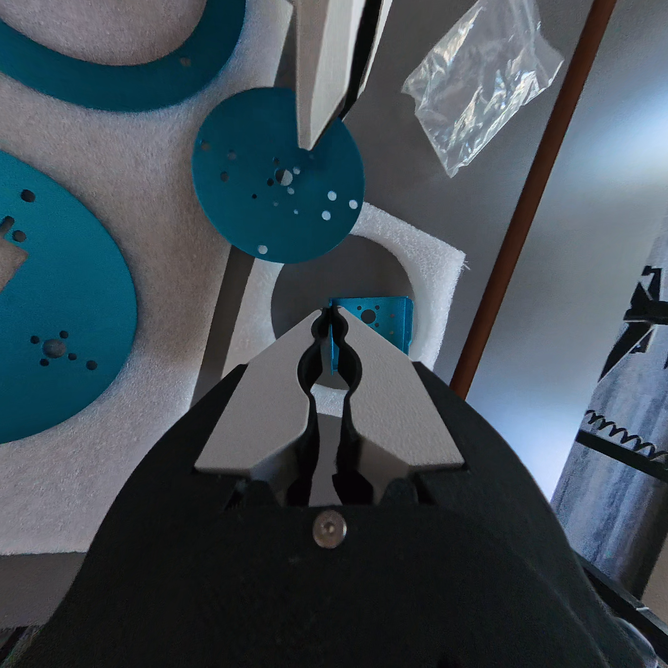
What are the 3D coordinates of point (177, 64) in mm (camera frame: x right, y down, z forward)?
(-66, -114, 118)

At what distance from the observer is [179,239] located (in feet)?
0.431

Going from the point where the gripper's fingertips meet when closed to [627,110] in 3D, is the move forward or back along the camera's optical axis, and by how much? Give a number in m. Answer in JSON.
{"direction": "forward", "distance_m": 0.069}

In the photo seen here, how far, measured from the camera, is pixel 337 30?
0.089 m

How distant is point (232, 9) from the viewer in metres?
0.121

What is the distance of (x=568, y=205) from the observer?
219 mm

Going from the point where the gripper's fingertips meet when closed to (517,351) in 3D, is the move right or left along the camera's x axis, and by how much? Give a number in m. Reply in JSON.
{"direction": "right", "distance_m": 0.151}

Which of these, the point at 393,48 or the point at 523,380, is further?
the point at 523,380

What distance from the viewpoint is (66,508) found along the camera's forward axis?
0.435ft

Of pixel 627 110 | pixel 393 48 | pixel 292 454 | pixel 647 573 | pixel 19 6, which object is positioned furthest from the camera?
pixel 647 573

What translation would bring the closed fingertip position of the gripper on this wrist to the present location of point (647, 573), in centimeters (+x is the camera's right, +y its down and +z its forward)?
(214.1, 164.9, 176.1)

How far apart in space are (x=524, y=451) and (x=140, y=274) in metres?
0.318

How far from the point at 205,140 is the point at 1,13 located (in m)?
0.074

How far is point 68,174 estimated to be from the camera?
0.114m

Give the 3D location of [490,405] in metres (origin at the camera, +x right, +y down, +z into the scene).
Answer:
(0.127, 0.058, 0.227)

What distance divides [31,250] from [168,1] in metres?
0.116

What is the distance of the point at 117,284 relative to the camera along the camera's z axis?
4.89 inches

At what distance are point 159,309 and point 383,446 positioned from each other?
0.122 meters

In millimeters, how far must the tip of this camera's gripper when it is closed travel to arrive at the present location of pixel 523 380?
189

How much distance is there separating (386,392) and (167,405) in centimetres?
11.6

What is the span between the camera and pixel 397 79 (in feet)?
0.511

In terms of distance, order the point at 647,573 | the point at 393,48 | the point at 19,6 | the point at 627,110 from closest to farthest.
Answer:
the point at 19,6, the point at 393,48, the point at 627,110, the point at 647,573

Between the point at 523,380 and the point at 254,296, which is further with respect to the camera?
the point at 523,380

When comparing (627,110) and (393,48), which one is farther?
(627,110)

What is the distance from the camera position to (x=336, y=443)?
0.600 feet

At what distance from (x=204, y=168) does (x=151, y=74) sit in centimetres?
4.1

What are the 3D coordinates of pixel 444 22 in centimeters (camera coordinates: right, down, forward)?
(6.3, -17.7, 16.0)
